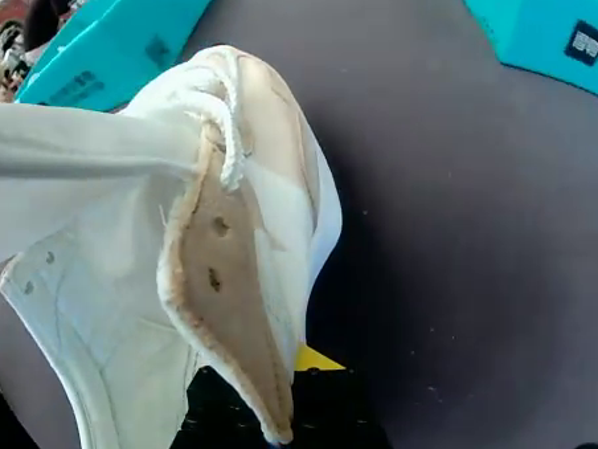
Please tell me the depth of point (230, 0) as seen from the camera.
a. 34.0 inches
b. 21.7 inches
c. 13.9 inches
c.
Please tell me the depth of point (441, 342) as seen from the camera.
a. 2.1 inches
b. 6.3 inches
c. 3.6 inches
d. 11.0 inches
b.
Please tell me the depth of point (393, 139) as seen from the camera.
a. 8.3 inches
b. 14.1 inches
a.
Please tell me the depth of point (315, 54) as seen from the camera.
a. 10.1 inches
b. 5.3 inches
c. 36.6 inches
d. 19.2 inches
a.
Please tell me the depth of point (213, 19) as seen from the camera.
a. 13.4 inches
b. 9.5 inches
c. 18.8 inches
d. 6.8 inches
a.
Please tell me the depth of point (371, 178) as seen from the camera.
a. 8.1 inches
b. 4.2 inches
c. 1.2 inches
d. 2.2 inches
a.
